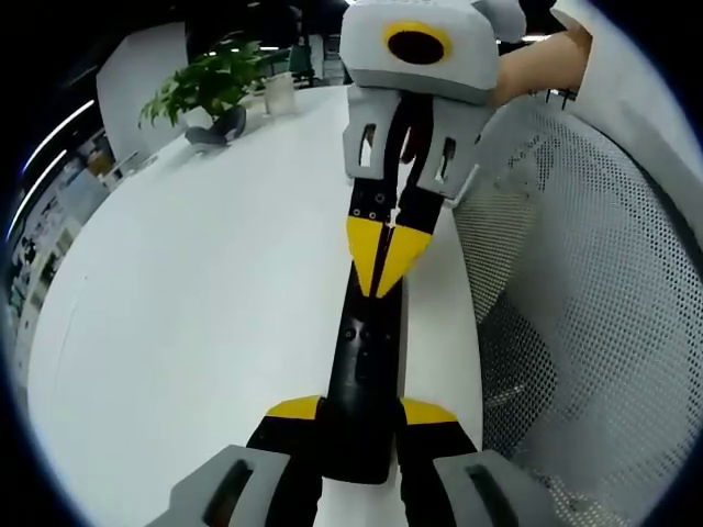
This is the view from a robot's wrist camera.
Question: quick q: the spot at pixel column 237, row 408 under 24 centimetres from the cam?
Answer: Yes

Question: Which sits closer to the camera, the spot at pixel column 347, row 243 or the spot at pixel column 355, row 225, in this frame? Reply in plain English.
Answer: Comparing the spot at pixel column 347, row 243 and the spot at pixel column 355, row 225, the smaller distance from the camera belongs to the spot at pixel column 355, row 225.

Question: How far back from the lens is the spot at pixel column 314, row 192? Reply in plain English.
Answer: The camera is separated from the spot at pixel column 314, row 192 by 26.4 centimetres.

